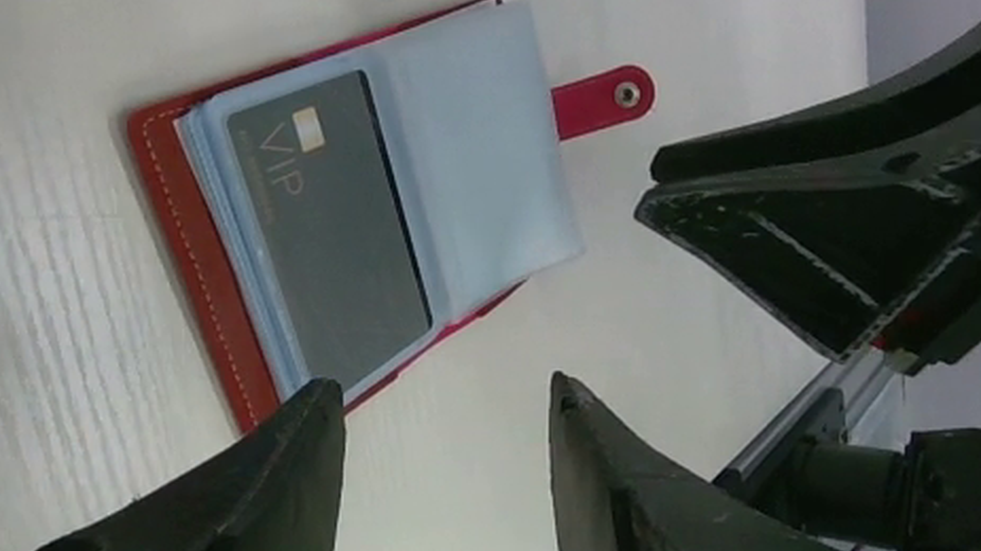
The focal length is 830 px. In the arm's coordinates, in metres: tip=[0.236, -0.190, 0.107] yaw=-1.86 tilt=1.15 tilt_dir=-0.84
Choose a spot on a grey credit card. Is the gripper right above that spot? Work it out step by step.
Grey credit card: pixel (308, 147)
Spot straight below the gripper: (169, 374)
Error right in the image ≈ 0.037 m
Error up in the image ≈ 0.062 m
Image right, in the arm's axes = (cos(yaw), sin(yaw)) = (cos(-1.86), sin(-1.86)) = (-0.285, -0.958)
Image up, in the arm's axes = (-sin(yaw), cos(yaw)) = (0.958, -0.285)
Move = error right · image right + error up · image up = 0.037 · (-0.285, -0.958) + 0.062 · (0.958, -0.285) = (0.049, -0.053) m
New position = tip + move = (0.236, -0.190) + (0.049, -0.053) = (0.285, -0.243) m
Distance to move = √(0.049² + (-0.053)²) = 0.072 m
Lined up (within 0.02 m)? 0.072 ≥ 0.02, so no
